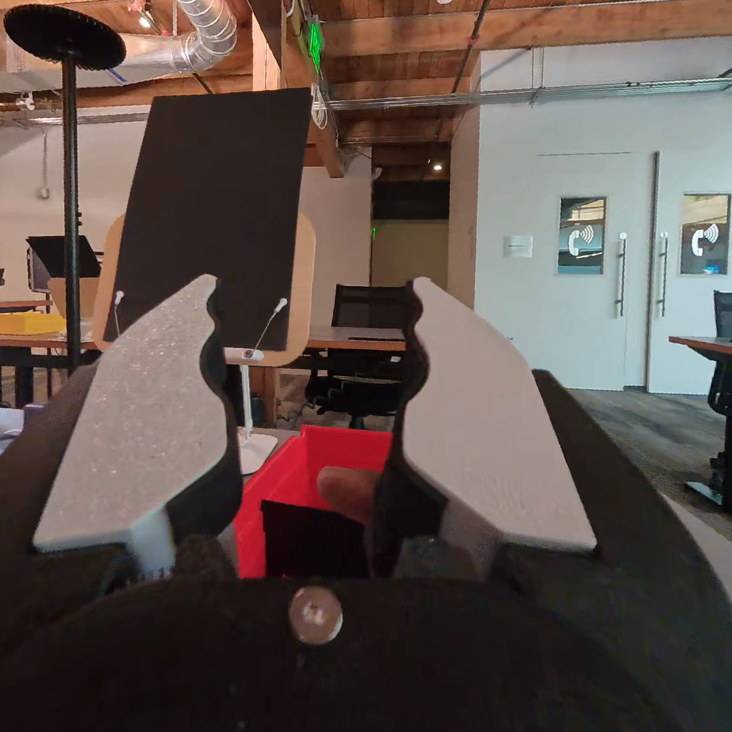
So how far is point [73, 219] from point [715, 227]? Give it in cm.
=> 550.2 centimeters
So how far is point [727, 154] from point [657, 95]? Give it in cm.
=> 86.4 centimeters
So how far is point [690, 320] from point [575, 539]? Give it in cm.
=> 566.1 centimeters
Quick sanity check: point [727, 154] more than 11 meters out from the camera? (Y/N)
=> N
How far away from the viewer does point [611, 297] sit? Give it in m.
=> 4.789 meters
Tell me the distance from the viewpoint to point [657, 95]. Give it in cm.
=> 439.3 centimeters
